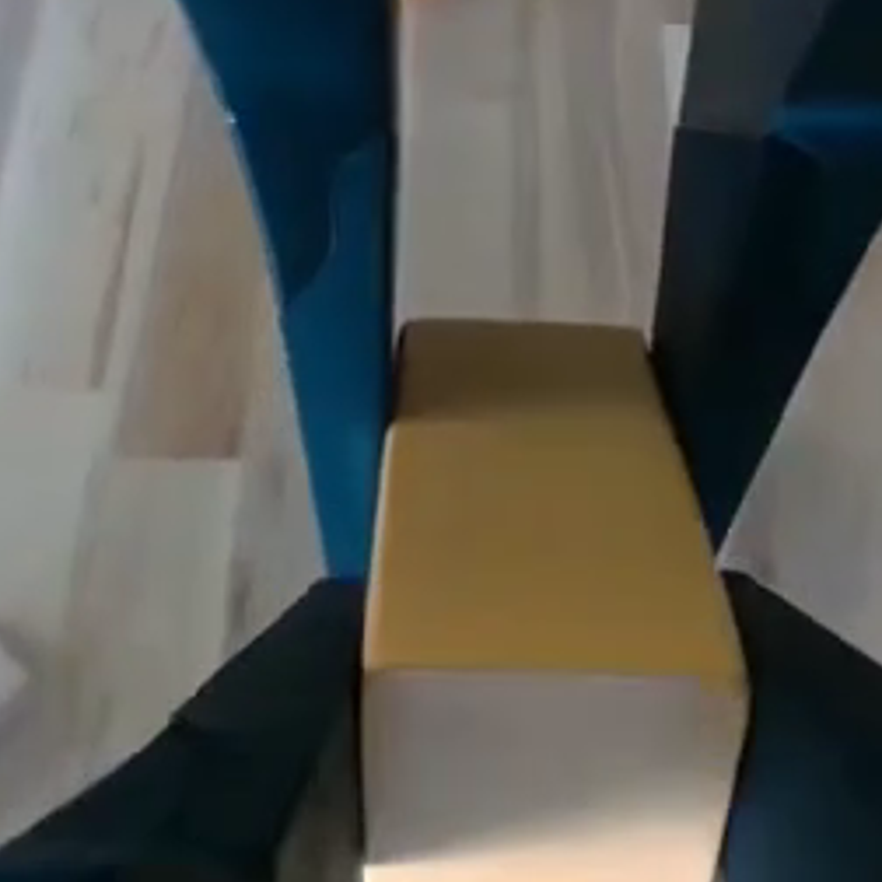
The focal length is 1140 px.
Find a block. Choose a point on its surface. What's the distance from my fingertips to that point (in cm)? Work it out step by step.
Where the fingertips would meet: at (533, 639), depth ≈ 11.0 cm
Block: at (554, 670), depth ≈ 8.5 cm
Ahead = object depth − fingertip depth = 8.5 − 11.0 = -2.5 cm
Right of the fingertips ≈ -0.1 cm
Down from the fingertips ≈ -0.2 cm
Straight-line distance = √(ahead² + right² + down²) = √((-2.5)² + (-0.1)² + (-0.2)²) = 2.5 cm
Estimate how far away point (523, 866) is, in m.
0.09
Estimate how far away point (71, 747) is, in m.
0.29
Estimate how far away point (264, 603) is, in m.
0.31
